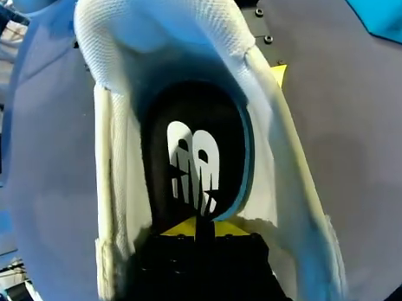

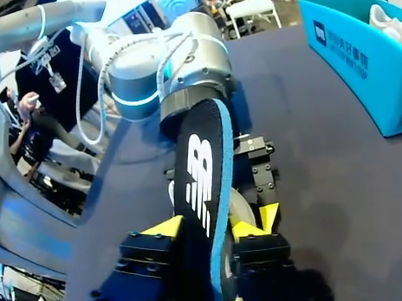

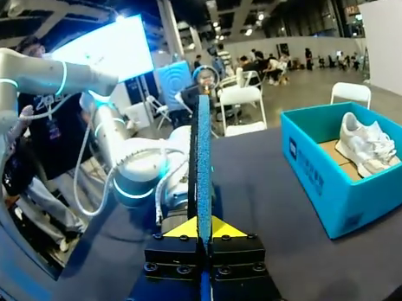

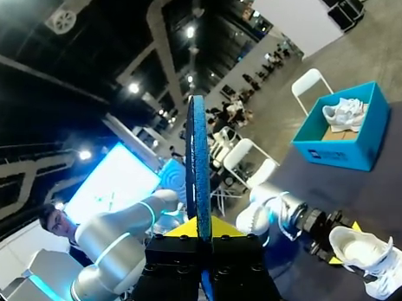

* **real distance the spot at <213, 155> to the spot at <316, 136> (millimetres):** 2725
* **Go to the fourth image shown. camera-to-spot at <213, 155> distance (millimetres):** 3449
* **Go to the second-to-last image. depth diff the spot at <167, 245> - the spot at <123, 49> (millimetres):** -1388
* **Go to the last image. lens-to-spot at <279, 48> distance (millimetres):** 5807
